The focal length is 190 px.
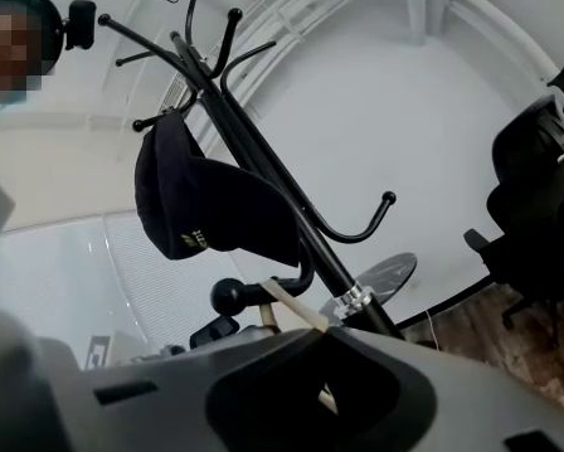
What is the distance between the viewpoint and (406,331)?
50.24 inches

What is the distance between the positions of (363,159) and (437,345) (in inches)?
62.21

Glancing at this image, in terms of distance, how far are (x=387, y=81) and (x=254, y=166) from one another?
5.674 feet

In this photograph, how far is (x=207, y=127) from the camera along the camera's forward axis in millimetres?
1878

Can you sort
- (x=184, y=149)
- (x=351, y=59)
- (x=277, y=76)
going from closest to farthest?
(x=184, y=149) < (x=351, y=59) < (x=277, y=76)

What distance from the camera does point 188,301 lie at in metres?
1.55

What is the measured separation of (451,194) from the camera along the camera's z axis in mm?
1031

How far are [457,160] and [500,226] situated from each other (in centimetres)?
100.3

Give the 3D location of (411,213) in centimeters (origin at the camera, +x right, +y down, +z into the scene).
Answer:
(96.6, -10.5, 121.9)

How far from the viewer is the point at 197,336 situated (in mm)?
1135

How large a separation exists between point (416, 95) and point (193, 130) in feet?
6.91

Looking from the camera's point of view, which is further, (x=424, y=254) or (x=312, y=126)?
(x=312, y=126)

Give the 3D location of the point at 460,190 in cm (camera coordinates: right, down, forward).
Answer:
(126.7, -27.7, 98.9)

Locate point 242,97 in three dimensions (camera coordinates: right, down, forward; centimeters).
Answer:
(-44.9, -130.3, 177.4)

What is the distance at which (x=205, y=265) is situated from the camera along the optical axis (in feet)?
6.15

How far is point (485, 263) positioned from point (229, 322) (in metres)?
1.54

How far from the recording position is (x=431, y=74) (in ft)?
3.23

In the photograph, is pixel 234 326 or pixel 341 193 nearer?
pixel 234 326

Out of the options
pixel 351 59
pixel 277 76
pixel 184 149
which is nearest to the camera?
pixel 184 149

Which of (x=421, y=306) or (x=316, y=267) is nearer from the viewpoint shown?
(x=316, y=267)

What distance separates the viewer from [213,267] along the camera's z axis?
190.8 centimetres

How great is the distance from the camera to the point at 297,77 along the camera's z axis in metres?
1.68

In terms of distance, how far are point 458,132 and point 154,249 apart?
268.2 cm
